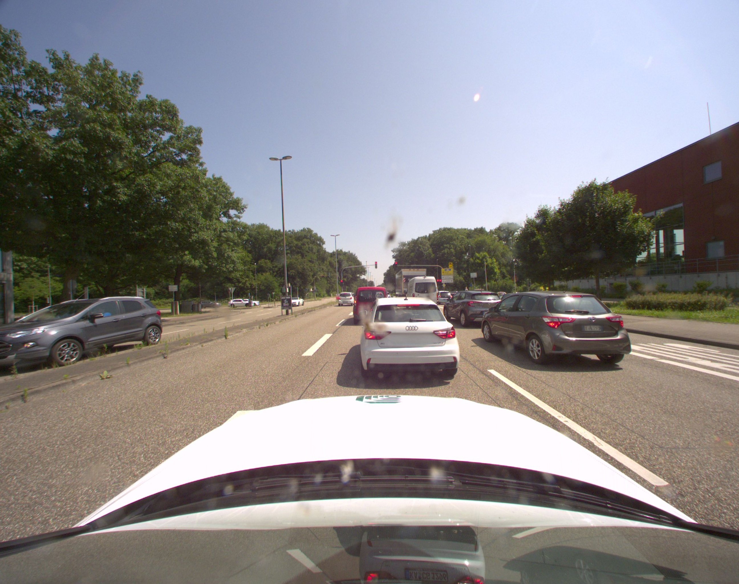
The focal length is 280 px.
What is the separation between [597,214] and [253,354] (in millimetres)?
20711

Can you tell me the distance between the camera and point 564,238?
19.3 m

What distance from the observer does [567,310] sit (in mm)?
5528

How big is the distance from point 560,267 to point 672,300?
7.00 metres

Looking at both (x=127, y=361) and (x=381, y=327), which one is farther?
(x=127, y=361)

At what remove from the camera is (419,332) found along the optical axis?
464 cm

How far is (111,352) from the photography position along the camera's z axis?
7614 millimetres

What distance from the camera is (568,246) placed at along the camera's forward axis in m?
18.0

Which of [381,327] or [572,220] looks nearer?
[381,327]

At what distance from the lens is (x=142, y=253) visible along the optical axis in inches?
750

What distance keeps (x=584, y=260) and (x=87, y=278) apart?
41221 mm

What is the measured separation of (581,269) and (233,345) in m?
20.9

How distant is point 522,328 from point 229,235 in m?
35.6

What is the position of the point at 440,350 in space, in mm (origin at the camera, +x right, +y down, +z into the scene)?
(1067, 957, 4469)

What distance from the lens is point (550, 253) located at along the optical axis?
19585 mm

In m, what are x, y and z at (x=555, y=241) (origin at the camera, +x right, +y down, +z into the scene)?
(12.36, -3.31, 18.94)

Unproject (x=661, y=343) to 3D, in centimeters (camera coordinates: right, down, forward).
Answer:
(794, 146, 767)

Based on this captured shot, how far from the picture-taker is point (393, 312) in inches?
206

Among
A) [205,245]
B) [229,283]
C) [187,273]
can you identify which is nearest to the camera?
[205,245]

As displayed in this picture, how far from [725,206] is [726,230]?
1.70 m

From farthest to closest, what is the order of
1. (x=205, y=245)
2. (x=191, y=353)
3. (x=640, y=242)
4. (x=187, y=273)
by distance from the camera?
(x=187, y=273) → (x=205, y=245) → (x=640, y=242) → (x=191, y=353)

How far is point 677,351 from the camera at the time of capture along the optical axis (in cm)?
675

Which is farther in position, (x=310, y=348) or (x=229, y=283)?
(x=229, y=283)
